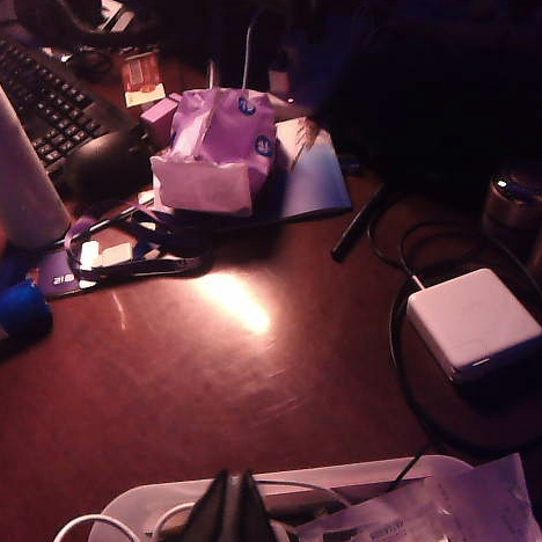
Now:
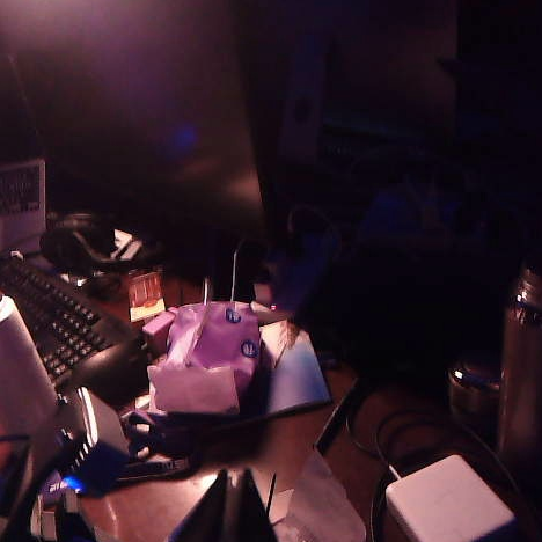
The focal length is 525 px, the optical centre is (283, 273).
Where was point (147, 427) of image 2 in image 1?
[152, 225]
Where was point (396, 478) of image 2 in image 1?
[420, 288]
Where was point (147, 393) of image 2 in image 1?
[150, 188]
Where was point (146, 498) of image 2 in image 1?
[156, 293]
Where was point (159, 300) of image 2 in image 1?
[157, 85]
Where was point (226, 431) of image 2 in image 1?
[237, 232]
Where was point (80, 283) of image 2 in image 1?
[65, 59]
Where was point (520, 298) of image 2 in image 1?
out of view
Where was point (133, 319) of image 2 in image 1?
[129, 105]
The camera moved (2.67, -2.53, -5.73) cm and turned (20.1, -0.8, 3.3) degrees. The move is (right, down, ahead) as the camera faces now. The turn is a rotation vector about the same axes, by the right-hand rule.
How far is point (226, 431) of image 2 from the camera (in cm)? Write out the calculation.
Match in image 1: (237, 232)
Lens distortion: small
With the camera's turn undone = (237, 232) rotated by (-20.1, 0.8, -3.3) degrees = (246, 422)
Disparity in x = 246 − 226 = 20 px
Pixels from centre = 246 − 283 = -37 px
Depth = (focal length × move right − pixels from centre × move ahead) ÷ disparity = (525 × 2.67 − (-37) × (-5.73)) ÷ 20 = (1401.75 − 212.01) ÷ 20 = 1189.74 ÷ 20 = 59.5 cm
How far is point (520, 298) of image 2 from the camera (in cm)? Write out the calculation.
Match in image 1: out of view, so can't triangulate
Depth ≈ 40.9 cm
